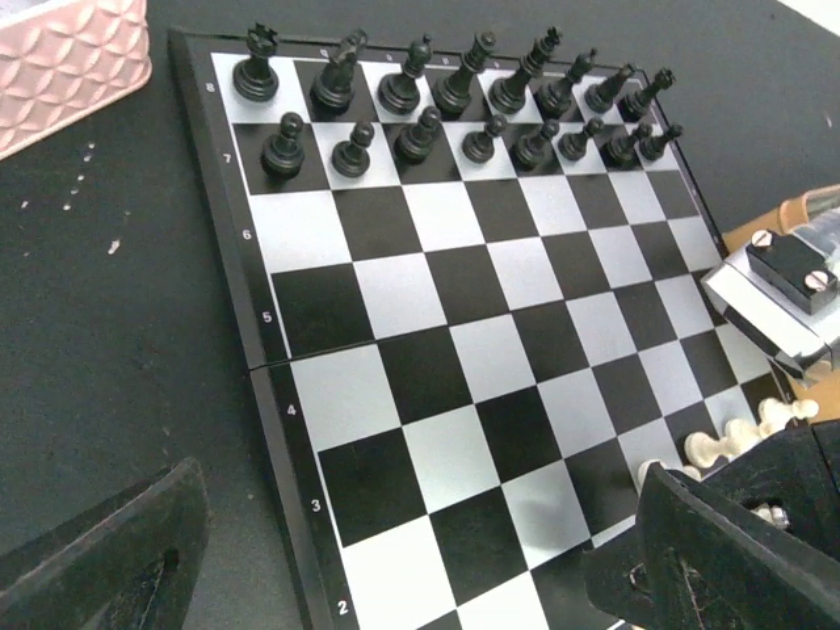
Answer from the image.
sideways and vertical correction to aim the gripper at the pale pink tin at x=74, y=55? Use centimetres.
11.3cm left, 7.7cm up
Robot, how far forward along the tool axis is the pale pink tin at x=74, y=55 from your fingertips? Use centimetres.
10.7cm
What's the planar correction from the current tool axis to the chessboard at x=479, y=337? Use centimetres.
2.1cm right, 2.6cm down
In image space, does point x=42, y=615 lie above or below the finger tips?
below
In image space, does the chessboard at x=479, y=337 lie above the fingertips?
yes
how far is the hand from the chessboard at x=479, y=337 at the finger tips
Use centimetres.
11.8cm
